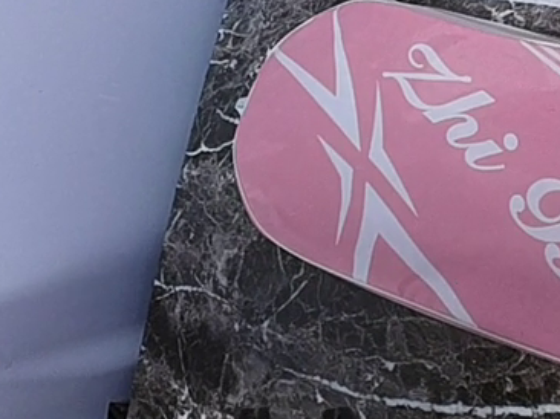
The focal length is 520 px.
The picture puts point <250, 153> at a depth of 48.9 cm.
Taking depth into account, point <236, 317> and point <266, 191> are 12.2 cm apart.
From the viewpoint of this photo, point <266, 191> is 46.0 cm away.
Comparing point <236, 317> with point <309, 303>, the nearer to the camera is point <309, 303>.
The segment joining point <309, 303> and point <256, 239> has a length of 9.5 cm.
Measured point to point, point <250, 153> and point <325, 311> are 17.1 cm apart.
